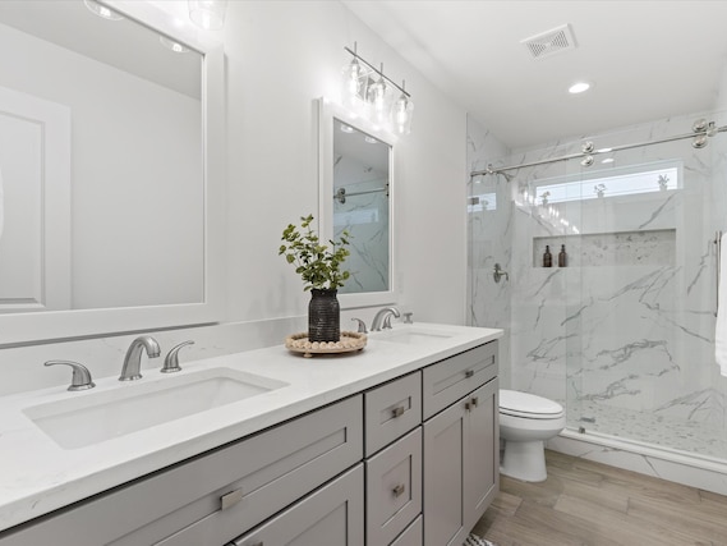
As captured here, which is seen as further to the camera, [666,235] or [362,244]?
[666,235]

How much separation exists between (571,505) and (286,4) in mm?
2723

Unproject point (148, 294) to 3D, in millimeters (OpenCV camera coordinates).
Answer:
(-616, 62, 1134)

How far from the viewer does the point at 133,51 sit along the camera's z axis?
113cm

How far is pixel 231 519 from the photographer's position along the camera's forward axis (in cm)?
72

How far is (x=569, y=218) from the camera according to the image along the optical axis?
125 inches

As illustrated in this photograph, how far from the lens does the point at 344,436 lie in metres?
0.99

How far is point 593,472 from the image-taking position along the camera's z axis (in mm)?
2454

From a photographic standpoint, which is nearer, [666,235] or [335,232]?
[335,232]

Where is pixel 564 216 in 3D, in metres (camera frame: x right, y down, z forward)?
(1.62, -0.46, 3.20)

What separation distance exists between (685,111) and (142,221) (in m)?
3.70

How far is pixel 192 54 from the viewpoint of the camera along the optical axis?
4.10 ft

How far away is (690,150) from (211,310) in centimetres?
326

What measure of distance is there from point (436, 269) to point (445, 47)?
1.27 metres

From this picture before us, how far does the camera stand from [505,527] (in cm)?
189

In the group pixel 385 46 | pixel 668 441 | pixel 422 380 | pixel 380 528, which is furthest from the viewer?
pixel 668 441

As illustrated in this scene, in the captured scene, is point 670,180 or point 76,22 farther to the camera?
point 670,180

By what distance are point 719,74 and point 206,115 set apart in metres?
3.05

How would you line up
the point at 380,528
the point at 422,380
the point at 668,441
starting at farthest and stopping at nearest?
1. the point at 668,441
2. the point at 422,380
3. the point at 380,528

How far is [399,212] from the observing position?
7.17 ft

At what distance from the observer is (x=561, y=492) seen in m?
2.20

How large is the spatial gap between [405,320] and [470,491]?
86 centimetres

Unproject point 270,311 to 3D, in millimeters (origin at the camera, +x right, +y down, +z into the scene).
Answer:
(-350, 144, 1480)
